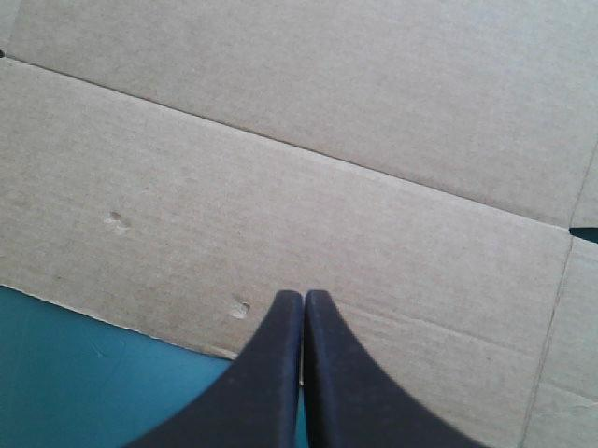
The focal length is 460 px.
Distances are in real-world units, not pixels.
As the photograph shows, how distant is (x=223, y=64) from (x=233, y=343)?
0.472 feet

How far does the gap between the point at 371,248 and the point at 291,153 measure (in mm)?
63

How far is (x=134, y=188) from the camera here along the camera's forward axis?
0.23 meters

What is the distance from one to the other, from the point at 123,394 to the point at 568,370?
20.8cm

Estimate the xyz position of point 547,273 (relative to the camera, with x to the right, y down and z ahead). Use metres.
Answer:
(0.122, 0.035, 0.229)

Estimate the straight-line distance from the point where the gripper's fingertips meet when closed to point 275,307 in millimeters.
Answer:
20

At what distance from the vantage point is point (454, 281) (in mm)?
226

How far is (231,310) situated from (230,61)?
131mm

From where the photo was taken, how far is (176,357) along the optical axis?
0.22 m

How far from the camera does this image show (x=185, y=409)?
68 millimetres

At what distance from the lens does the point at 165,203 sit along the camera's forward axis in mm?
231

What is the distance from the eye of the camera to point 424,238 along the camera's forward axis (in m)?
0.23

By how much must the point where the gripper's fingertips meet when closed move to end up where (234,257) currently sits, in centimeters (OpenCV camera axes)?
(-3.3, -0.5, 10.4)

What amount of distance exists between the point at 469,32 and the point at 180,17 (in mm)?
161

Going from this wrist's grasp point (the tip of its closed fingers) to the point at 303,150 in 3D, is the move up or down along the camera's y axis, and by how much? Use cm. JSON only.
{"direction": "up", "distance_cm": 5.9}

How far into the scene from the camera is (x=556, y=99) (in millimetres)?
253

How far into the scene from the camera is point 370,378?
79 mm

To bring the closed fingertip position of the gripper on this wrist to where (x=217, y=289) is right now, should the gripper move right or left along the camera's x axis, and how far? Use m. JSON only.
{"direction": "left", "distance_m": 0.040}

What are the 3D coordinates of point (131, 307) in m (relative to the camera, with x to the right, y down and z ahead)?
(-0.079, 0.050, 0.221)

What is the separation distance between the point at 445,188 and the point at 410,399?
0.578 feet

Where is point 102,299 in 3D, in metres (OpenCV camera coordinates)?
(-0.093, 0.046, 0.220)

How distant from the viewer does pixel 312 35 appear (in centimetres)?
25.6
